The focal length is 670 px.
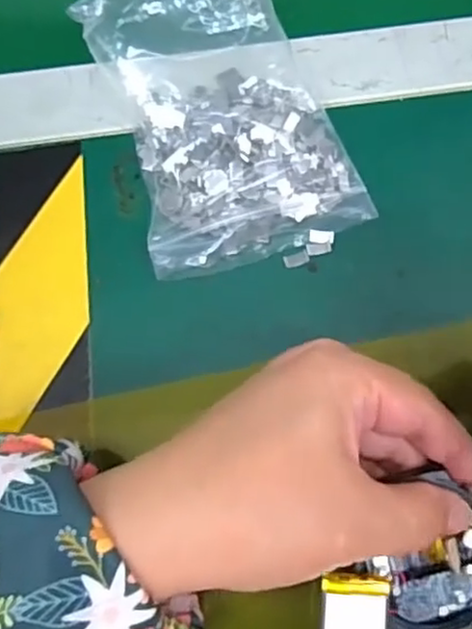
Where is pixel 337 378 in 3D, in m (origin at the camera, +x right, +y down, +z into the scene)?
(0.032, 0.019, 0.208)

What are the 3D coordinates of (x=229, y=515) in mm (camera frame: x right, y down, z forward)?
(-1, 53, 185)

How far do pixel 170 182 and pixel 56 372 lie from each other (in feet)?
0.30

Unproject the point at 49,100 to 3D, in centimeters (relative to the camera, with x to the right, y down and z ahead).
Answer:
(-9.1, -10.5, 32.5)

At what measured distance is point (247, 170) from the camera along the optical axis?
0.956ft

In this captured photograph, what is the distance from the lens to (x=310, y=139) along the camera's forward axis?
11.54 inches

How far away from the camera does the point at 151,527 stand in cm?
18.4

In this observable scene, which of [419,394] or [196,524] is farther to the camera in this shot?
[419,394]

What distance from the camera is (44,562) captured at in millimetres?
184

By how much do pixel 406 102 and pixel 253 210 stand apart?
0.09 metres

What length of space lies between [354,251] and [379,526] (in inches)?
4.94

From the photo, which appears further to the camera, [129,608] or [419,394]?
[419,394]

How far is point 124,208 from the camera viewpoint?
0.30 metres

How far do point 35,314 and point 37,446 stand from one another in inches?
3.29

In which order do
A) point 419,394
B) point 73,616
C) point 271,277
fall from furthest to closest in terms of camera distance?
1. point 271,277
2. point 419,394
3. point 73,616

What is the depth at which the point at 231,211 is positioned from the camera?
0.29 meters

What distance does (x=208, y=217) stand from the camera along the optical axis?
0.29 meters

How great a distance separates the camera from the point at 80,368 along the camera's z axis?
0.28 meters

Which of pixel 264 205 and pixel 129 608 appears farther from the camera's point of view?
pixel 264 205

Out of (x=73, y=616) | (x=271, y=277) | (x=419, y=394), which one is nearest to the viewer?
(x=73, y=616)

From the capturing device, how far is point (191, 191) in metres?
0.29

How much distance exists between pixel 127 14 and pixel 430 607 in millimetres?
255

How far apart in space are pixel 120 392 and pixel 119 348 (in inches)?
0.70
